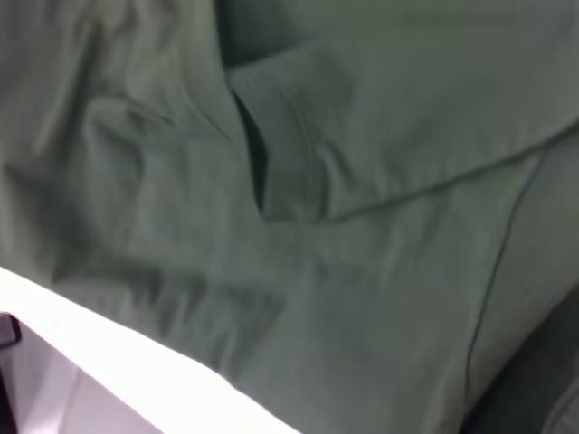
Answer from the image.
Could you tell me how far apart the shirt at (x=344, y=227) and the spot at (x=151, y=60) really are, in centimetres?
18.7 cm.
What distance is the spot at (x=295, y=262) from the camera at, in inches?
12.2 in.
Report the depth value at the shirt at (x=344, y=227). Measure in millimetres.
293 mm.
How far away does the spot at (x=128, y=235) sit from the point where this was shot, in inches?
14.9 in.
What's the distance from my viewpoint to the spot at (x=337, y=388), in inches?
11.2 in.
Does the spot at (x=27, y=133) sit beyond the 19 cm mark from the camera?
Yes.
